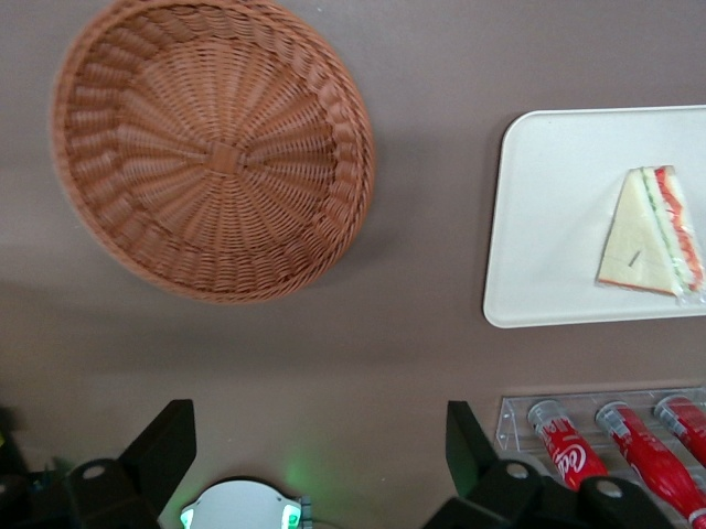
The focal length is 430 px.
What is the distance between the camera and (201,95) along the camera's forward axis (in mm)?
409

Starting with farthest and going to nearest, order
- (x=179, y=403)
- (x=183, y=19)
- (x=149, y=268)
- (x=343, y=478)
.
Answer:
(x=343, y=478) → (x=149, y=268) → (x=183, y=19) → (x=179, y=403)

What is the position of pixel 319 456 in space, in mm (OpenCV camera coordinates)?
(-56, 285, 651)

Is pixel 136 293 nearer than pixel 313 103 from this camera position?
No

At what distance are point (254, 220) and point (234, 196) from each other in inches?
1.29

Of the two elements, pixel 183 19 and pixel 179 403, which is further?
pixel 183 19

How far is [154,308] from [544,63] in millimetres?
512

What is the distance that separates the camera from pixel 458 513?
0.273 feet

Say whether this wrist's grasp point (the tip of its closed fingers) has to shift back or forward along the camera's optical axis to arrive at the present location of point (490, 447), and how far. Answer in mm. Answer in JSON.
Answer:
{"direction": "back", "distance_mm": 47}

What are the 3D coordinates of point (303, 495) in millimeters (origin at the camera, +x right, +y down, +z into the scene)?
(-84, 364, 688)

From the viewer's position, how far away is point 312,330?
21.59 inches

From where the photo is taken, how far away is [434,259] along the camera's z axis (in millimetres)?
514

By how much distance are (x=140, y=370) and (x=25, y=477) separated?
249 millimetres

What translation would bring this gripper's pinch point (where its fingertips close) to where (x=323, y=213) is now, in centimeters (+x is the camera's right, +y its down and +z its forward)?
(-2.2, -11.3, 29.3)

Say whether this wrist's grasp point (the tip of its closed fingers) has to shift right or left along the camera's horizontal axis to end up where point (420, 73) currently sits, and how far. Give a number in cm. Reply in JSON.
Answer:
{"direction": "right", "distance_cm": 7.6}

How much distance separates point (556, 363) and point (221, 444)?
49.8 centimetres

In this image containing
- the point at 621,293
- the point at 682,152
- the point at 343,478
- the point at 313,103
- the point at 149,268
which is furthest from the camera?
the point at 343,478

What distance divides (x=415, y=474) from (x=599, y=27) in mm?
640

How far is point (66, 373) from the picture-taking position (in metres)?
0.556

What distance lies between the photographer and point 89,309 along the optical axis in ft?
1.693

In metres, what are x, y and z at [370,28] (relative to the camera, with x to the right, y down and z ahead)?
(0.013, -0.230, 0.403)

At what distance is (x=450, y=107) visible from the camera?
1.438ft

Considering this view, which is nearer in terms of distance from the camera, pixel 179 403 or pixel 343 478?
pixel 179 403

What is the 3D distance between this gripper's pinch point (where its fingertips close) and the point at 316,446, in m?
0.525

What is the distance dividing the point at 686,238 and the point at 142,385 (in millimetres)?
671

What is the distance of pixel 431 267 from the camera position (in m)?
0.519

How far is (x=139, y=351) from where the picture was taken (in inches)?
21.53
